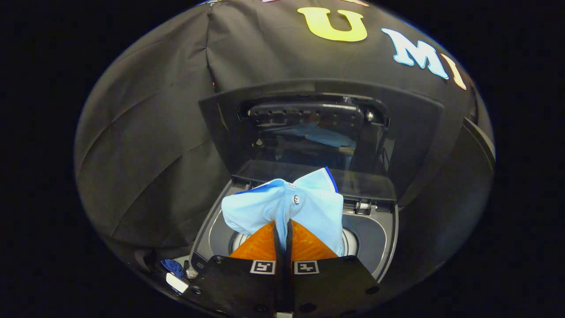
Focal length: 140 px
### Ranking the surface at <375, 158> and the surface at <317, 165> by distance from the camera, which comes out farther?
The surface at <317, 165>.

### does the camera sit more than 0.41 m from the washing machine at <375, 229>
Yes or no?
No.

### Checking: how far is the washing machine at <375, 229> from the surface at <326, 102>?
About 0.267 m.

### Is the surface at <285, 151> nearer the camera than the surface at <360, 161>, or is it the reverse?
The surface at <360, 161>.

